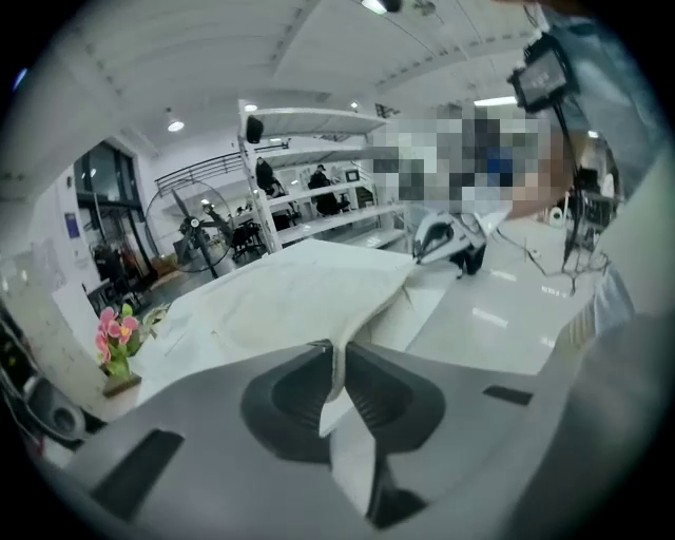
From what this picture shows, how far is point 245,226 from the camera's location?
2.415m

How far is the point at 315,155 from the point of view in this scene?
157.4cm

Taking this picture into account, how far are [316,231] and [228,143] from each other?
22.853ft

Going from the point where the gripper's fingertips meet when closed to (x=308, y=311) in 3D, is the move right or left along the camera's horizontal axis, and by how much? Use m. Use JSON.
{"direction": "left", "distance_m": 0.060}

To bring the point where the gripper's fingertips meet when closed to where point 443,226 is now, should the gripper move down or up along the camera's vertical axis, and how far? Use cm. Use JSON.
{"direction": "up", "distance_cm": 12.9}

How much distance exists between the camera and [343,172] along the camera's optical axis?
69.41 inches

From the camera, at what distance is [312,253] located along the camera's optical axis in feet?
1.973

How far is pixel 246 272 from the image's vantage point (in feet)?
1.861

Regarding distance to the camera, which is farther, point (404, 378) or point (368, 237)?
point (368, 237)

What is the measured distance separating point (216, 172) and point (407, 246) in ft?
24.649

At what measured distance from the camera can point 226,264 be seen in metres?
2.579

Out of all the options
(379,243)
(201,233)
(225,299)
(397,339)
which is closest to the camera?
(397,339)

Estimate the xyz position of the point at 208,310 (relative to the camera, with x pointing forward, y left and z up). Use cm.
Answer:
(36.5, 35.8, -12.4)

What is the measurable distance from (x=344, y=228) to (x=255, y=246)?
5.708 ft

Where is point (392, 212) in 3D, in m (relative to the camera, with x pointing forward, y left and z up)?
(2.709, -1.016, 0.979)

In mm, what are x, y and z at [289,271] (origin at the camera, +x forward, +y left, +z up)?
(468, 142, -15)

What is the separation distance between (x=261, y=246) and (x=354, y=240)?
1.779m

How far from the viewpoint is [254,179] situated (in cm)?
116.7

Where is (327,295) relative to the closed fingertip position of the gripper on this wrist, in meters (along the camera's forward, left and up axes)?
(0.201, 0.026, -0.005)

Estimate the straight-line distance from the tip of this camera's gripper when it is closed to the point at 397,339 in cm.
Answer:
12.2

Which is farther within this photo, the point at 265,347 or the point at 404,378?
the point at 265,347

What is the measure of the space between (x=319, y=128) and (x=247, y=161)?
1022 millimetres

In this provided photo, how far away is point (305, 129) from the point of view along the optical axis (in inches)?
63.89

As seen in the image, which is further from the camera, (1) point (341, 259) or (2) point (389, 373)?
(1) point (341, 259)

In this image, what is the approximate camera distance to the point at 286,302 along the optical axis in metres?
0.330

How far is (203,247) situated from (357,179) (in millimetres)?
1875

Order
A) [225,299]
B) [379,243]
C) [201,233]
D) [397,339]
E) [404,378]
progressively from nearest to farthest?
[404,378] < [397,339] < [225,299] < [201,233] < [379,243]
